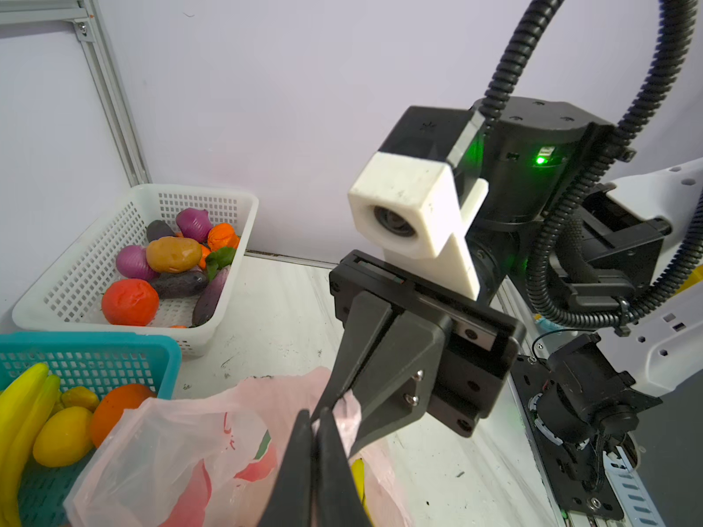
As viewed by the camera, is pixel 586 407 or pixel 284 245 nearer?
pixel 586 407

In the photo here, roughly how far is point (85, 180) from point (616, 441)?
35.16 inches

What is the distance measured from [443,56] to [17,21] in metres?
0.556

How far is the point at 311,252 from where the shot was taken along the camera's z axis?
0.699 m

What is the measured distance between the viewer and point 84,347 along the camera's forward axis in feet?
1.028

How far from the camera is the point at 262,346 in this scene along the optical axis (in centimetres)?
47.4

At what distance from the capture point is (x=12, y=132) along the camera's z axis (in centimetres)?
33.9

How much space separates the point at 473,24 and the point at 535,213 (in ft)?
1.297

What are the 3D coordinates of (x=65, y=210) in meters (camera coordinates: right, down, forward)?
(-0.468, -0.081, 0.430)

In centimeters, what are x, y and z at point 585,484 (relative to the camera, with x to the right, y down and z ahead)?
(28.3, 25.3, 40.4)

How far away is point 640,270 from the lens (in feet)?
0.682

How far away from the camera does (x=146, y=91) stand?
19.03 inches

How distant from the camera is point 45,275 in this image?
1.211 ft

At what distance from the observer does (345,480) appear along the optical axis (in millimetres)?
67

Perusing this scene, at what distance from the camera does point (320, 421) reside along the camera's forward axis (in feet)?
0.282

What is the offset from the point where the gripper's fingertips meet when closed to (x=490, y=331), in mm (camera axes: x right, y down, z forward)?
(75, -21, 52)

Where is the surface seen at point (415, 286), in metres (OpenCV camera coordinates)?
(0.033, 0.011, 0.166)

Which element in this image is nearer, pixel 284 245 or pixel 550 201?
pixel 550 201

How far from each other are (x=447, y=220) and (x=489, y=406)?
11.0 cm

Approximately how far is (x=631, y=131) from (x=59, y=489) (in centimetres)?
54.4

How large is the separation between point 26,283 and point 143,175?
11.03 inches

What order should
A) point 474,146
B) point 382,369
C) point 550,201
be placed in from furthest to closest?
1. point 550,201
2. point 382,369
3. point 474,146

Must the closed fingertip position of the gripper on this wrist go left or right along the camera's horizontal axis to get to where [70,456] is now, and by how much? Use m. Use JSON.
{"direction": "left", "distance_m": 0.296}

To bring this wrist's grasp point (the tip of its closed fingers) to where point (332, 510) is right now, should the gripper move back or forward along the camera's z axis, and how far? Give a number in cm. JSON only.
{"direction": "back", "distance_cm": 3.5}

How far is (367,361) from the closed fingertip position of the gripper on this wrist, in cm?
5.3

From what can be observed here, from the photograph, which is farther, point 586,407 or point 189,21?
point 189,21

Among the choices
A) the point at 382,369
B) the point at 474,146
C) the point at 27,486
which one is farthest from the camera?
the point at 27,486
